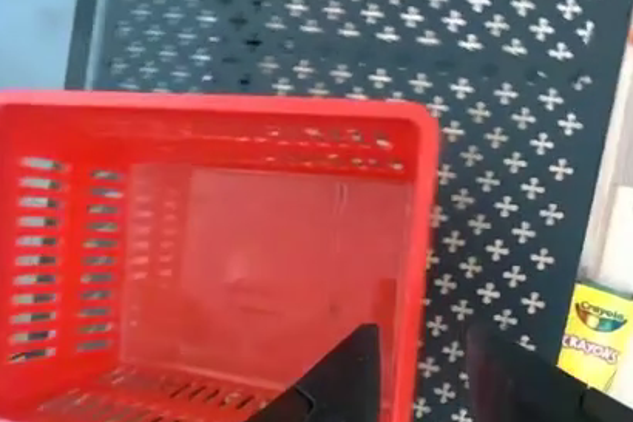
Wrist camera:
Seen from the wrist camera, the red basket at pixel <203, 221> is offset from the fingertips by 8.3 cm to the left.
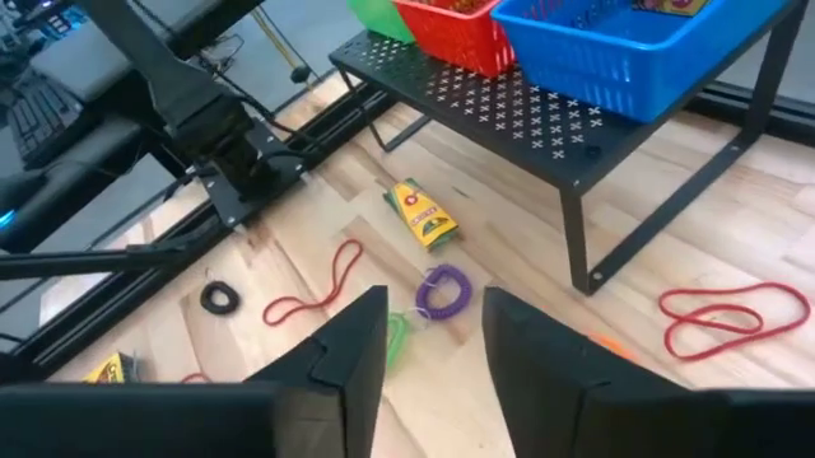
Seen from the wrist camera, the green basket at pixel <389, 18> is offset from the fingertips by 2.5 cm to the left.
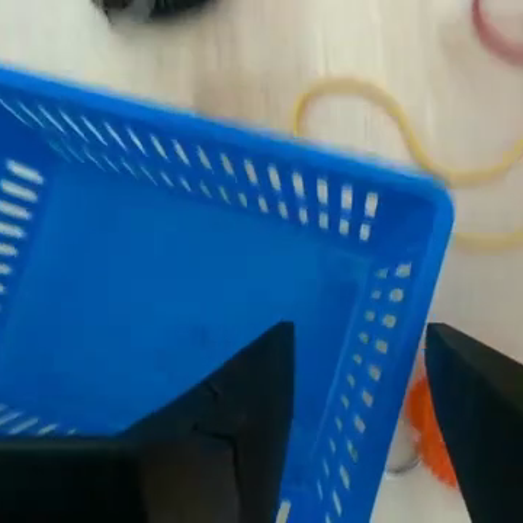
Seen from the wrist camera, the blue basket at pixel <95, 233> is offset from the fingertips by 9.5 cm to the left.
